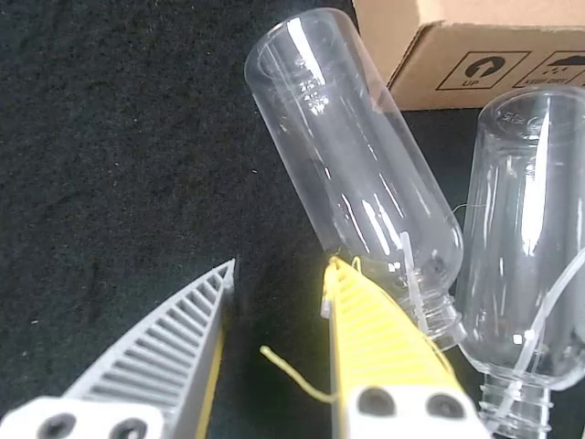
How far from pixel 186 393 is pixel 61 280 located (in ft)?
0.312

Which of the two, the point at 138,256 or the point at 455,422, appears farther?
the point at 138,256

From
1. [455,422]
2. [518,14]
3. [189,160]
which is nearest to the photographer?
[455,422]

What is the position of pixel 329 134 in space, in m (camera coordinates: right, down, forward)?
(0.016, -0.028, 0.146)

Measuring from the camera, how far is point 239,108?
18.9 cm

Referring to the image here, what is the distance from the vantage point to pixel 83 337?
157 mm

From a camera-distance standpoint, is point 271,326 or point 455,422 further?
point 271,326

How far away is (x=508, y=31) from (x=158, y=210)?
0.476 ft

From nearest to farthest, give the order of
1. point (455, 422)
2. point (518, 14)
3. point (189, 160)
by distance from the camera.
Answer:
point (455, 422) → point (518, 14) → point (189, 160)

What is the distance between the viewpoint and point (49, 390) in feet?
0.497

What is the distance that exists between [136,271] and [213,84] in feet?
0.295

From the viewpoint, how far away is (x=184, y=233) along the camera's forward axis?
0.171 meters

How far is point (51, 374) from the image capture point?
0.502 ft

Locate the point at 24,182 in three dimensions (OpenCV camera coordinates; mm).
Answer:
(-106, -13, 170)

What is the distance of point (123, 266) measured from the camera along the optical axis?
0.542 ft

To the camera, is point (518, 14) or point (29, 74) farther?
point (29, 74)

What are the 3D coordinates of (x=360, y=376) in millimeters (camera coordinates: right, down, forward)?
(18, 38, 96)

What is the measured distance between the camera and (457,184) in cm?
19.0

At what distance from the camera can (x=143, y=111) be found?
184mm

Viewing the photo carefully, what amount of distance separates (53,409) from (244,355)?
91 millimetres

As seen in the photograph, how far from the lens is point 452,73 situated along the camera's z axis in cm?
16.6

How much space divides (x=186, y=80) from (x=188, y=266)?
0.086 metres

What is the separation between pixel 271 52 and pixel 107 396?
0.124 meters
